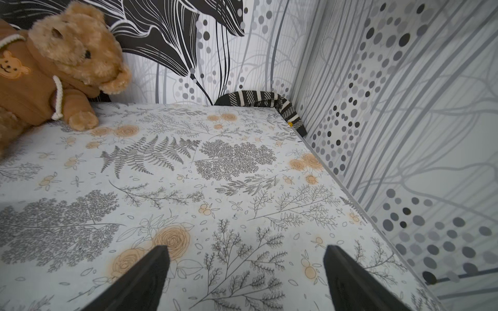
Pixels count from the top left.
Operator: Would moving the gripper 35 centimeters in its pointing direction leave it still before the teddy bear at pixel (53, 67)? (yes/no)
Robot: no
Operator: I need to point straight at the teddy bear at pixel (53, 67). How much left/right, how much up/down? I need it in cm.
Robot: left: 31.8 centimeters / up: 8.1 centimeters
